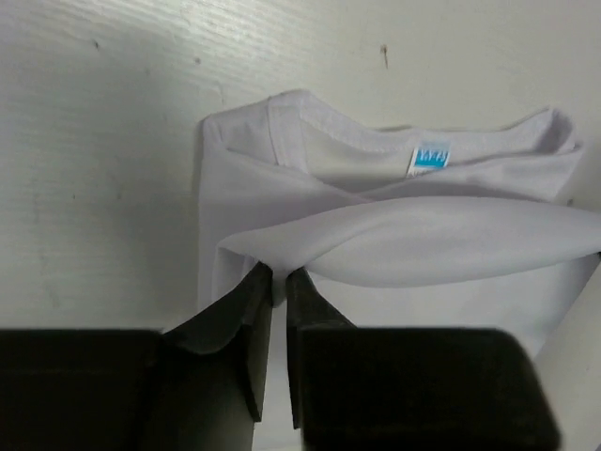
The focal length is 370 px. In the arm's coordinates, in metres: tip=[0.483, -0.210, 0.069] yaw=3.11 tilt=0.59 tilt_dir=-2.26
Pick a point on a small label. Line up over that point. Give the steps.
Small label: at (430, 155)
Spot straight below the gripper: (254, 234)
Gap right in the image ~ 0.105 m
Gap up in the image ~ 0.028 m
Image right, in the arm's axes = (cos(yaw), sin(yaw)) = (cos(3.11), sin(3.11)) = (-1.000, 0.032)
Image up, in the arm's axes = (-sin(yaw), cos(yaw)) = (-0.032, -1.000)
Move = gap right * image right + gap up * image up = 0.105 * (-1.000, 0.032) + 0.028 * (-0.032, -1.000) = (-0.106, -0.025) m
Target = tip + move = (0.483, -0.210) + (-0.106, -0.025) = (0.377, -0.235) m
Distance to move = sqrt((-0.106)**2 + (-0.025)**2) = 0.109 m
Lined up already (within 0.02 m)? 0.109 >= 0.02, so no
